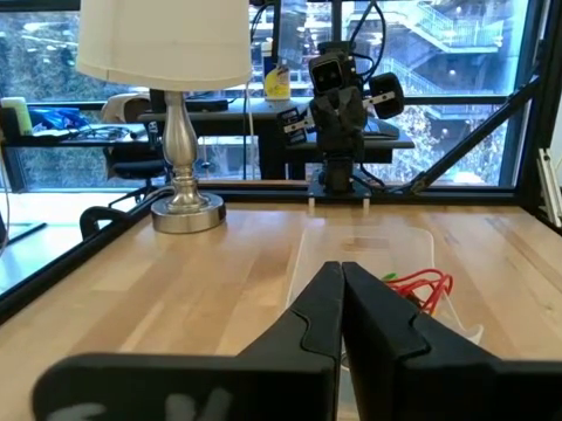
From where the camera sits, does point 274,87 lie nearer than point 120,105? Answer yes or no. -> Yes.
I'd like the distance from the camera to point 77,342. Report lengths in metres. Digits only. -> 0.38
Camera-to-point 275,310 range? Report lengths in metres. Digits only. -> 0.42
distance from camera to point 97,139? Report lengths in metres. Digits only. -> 2.04
0.02 m: is point 457,386 farther than that from the camera? Answer yes or no. -> Yes.
